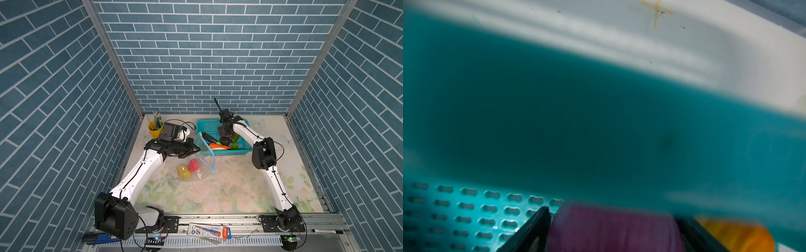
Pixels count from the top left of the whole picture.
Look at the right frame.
Query: How distant is the purple onion located at (614, 227) from the gripper fingertips? Reply in plain English.
Result: Straight-line range from the fingertips to the purple onion located at (614, 227): 0.032 meters.
